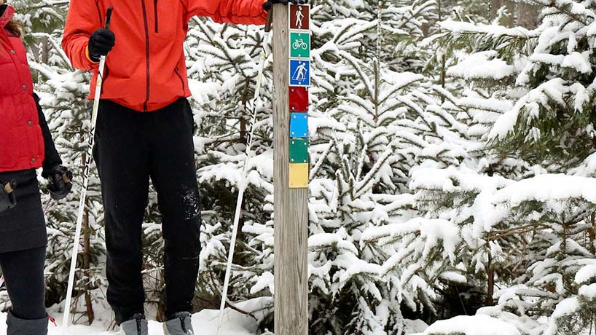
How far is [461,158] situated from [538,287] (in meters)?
0.82

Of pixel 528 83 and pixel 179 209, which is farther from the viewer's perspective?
pixel 179 209

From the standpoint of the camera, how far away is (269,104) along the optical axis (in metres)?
5.86

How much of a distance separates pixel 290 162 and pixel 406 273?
110 centimetres

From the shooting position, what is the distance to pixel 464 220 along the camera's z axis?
3642mm

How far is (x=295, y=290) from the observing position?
4.80 metres

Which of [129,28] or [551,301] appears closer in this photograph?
[551,301]

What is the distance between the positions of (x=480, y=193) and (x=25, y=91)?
75.3 inches

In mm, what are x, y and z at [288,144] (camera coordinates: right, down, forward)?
(-52, -121, 4691)

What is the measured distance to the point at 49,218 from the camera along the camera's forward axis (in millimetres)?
5871

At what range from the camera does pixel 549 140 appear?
3866 millimetres

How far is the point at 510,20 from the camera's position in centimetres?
547

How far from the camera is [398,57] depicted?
28.7 feet

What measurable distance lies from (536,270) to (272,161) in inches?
75.0

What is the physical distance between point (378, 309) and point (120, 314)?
156 centimetres

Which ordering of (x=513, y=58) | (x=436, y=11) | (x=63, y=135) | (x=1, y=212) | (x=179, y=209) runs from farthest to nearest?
(x=436, y=11) → (x=63, y=135) → (x=179, y=209) → (x=513, y=58) → (x=1, y=212)

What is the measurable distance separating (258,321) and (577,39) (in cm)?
285

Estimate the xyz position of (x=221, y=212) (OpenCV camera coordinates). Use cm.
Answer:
(-51, 30, 589)

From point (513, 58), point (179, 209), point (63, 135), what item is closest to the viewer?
point (513, 58)

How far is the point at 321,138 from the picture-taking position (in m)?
5.79

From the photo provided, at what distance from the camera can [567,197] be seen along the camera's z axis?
3276 millimetres

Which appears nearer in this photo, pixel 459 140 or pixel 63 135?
pixel 459 140

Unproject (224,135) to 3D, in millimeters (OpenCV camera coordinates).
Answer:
(-500, -214, 6003)
